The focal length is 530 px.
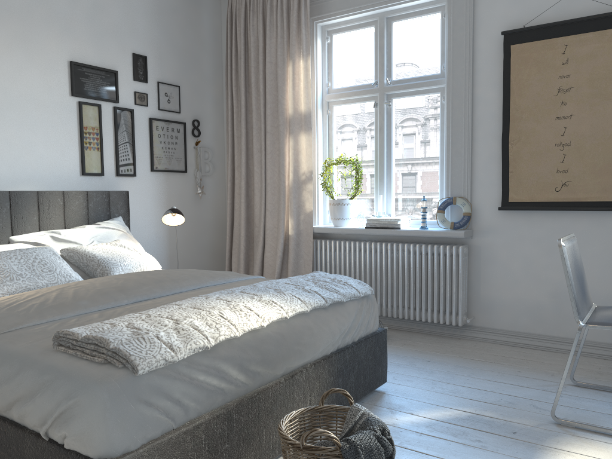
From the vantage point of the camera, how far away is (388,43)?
3.96 m

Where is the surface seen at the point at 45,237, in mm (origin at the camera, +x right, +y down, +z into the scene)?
(-1561, -10, 3178)

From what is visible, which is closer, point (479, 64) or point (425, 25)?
point (479, 64)

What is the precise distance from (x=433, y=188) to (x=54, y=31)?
9.15 ft

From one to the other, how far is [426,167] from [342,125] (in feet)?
2.60

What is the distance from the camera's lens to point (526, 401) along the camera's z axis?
8.32 feet

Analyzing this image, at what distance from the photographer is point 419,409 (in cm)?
247

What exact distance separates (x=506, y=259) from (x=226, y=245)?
2.21 meters

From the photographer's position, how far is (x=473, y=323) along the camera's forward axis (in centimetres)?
365

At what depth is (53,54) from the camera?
11.4 feet

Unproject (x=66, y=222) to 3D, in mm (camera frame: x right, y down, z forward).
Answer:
(-1544, -107, 3409)

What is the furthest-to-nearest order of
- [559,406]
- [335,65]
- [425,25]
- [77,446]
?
[335,65] → [425,25] → [559,406] → [77,446]

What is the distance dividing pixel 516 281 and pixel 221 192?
2.63m

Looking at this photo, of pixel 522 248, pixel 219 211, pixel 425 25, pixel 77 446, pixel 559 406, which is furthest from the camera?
pixel 219 211

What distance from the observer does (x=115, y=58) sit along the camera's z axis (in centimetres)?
385

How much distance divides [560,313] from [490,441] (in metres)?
1.52

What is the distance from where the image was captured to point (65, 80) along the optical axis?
3.54m

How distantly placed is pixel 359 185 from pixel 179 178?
1500 millimetres

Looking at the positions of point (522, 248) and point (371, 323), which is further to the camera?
point (522, 248)

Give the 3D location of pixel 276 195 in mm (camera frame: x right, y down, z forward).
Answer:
(-236, -347, 4229)

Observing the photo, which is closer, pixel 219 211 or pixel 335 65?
pixel 335 65

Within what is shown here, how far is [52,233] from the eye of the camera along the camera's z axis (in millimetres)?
3271

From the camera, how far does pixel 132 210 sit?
13.2ft
